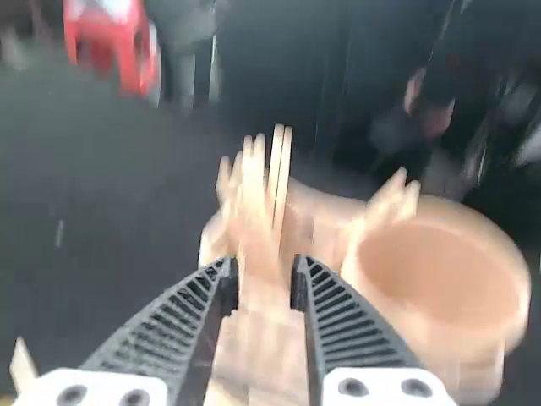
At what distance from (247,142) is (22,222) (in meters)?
0.242

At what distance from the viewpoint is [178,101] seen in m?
0.488

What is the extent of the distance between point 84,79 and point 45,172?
6.49 inches

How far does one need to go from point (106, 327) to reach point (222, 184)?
0.174m

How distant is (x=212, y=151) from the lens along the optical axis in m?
0.436

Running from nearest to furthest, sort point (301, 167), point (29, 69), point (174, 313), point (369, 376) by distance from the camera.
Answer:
point (369, 376), point (174, 313), point (301, 167), point (29, 69)

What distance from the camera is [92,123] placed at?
1.491ft

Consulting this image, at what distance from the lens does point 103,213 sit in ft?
1.235

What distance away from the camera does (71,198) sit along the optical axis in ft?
1.266

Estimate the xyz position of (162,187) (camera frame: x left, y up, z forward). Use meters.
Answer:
(0.107, 0.011, 0.401)

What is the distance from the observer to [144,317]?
94 millimetres

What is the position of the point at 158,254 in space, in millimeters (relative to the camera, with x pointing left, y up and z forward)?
(98, -52, 353)

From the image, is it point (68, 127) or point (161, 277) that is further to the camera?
point (68, 127)

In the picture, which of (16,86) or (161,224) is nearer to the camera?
(161,224)

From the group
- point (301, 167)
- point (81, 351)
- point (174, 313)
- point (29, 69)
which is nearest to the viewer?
point (174, 313)

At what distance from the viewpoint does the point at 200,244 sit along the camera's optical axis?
0.362 metres

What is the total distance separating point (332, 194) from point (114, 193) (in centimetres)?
22.6

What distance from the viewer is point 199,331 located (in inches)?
3.65

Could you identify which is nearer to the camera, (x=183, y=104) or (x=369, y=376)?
(x=369, y=376)

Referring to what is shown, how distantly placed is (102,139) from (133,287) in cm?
19.2

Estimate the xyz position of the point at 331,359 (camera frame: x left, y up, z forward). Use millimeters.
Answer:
(-14, -35, 84)

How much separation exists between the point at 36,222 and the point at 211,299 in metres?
0.332

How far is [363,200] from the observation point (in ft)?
1.338
